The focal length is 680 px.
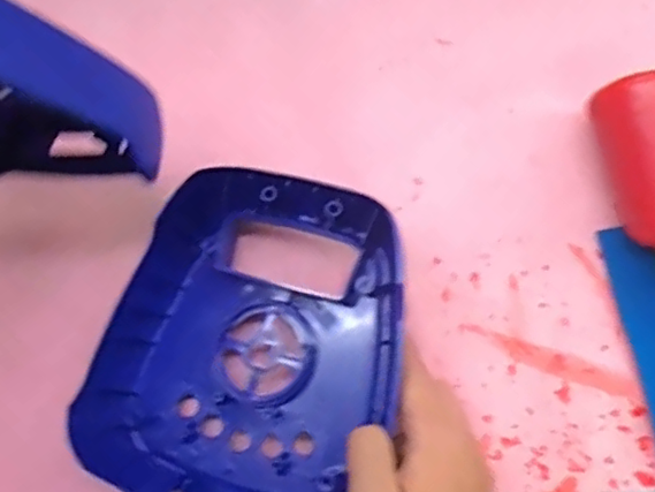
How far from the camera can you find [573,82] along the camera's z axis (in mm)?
427

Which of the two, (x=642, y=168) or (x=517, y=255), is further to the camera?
(x=517, y=255)

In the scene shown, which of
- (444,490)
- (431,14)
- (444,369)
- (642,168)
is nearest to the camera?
(444,490)

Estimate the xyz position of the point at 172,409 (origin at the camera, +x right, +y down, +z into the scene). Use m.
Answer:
(-0.085, 0.090, 0.401)

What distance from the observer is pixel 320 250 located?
402mm

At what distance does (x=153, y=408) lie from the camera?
403 mm

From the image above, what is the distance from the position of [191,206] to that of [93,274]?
94 millimetres

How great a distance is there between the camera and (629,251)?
1.295 ft

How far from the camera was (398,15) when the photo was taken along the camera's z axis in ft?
1.447

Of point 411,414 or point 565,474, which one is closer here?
point 411,414

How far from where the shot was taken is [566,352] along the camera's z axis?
0.395m

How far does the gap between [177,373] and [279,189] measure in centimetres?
12.0

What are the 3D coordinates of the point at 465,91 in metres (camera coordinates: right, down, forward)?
(0.092, -0.102, 0.432)

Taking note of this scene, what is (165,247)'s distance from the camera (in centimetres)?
39.1

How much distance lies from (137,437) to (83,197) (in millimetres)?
142

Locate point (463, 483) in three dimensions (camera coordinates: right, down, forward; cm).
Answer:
(6.2, 10.6, 31.3)

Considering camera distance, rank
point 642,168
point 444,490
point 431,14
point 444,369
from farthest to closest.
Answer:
point 431,14 → point 444,369 → point 642,168 → point 444,490

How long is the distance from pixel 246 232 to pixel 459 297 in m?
0.132

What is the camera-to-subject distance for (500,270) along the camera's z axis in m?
0.407

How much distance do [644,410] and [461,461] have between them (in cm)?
14.0

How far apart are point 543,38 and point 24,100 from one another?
12.46 inches

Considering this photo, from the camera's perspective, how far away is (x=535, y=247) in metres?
0.410

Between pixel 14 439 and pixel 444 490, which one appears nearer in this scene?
pixel 444 490
